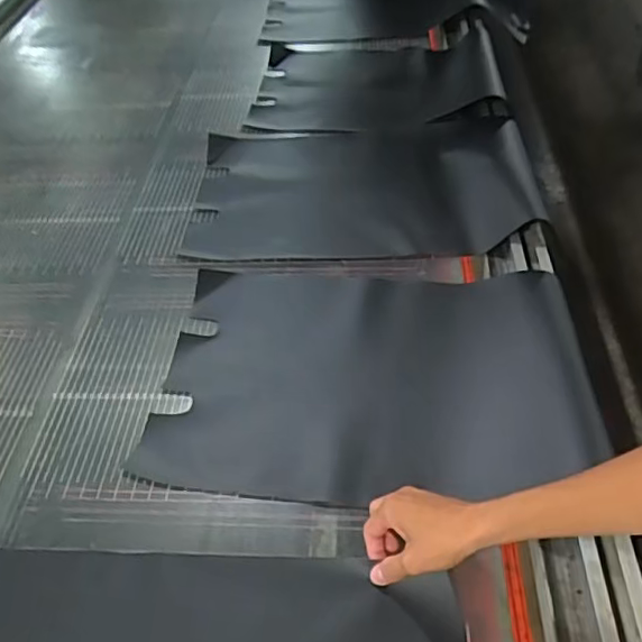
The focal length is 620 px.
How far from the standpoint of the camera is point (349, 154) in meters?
1.10

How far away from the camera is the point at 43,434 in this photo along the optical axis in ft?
2.49

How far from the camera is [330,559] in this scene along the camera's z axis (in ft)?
2.01

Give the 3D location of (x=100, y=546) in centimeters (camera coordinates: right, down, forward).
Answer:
(-23.1, 23.6, 65.6)

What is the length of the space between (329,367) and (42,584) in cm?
37.7

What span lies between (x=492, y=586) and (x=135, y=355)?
513 mm

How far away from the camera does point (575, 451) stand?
0.69 m

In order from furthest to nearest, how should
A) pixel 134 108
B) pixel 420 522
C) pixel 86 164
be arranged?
pixel 134 108
pixel 86 164
pixel 420 522

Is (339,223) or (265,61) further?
(265,61)

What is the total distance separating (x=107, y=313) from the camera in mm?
880

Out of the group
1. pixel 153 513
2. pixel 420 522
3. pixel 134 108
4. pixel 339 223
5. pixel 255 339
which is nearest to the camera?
pixel 420 522

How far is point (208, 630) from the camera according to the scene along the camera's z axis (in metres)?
0.56

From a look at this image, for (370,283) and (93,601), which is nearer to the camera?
(93,601)

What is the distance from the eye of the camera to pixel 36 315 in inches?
35.01

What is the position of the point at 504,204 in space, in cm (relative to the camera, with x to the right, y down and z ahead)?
(29.8, -18.9, 101.5)

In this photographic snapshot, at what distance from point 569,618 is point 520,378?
0.27m

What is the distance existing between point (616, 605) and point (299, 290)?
1.747ft

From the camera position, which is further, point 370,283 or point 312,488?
point 370,283

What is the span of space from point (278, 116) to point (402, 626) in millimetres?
949

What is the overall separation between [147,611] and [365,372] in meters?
0.34

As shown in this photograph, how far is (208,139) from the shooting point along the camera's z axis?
1145 millimetres

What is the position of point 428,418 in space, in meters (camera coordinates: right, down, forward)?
(0.124, 0.112, 0.721)

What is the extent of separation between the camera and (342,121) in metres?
1.19
